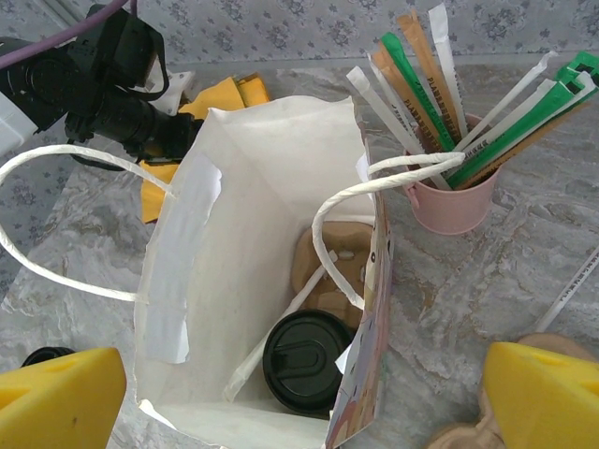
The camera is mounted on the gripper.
The black-lidded cup is the goal: which vertical direction on screen gets the brown carrier there?
down
right or left: the brown carrier position relative to gripper in the photo?
right
